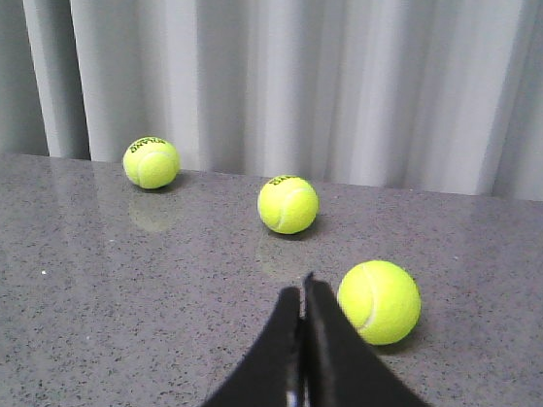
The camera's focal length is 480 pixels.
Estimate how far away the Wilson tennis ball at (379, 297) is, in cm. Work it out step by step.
Real size ≈ 6.5 cm
Opposite edges: (358, 265), (404, 335)
Apparent size = sqrt((404 - 358)^2 + (335 - 265)^2) = 84 px
Depth = focal length * real size / apparent size = 480 * 6.5 / 84 = 37.1 cm
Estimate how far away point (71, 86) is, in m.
0.682
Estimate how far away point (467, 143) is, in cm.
66.8
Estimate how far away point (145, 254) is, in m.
0.496
